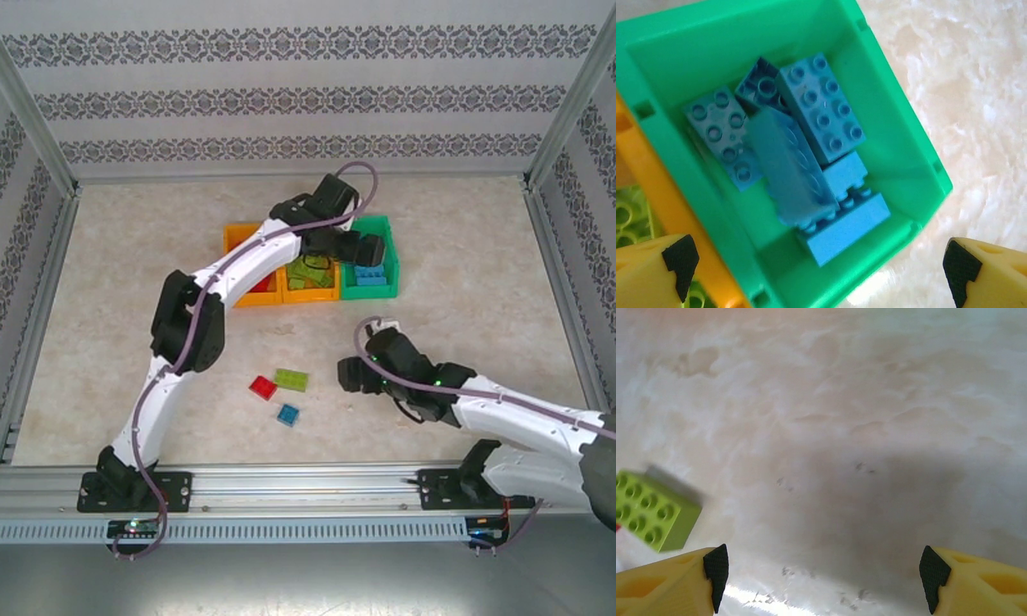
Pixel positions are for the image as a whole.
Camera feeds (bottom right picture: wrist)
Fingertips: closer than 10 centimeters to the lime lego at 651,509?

No

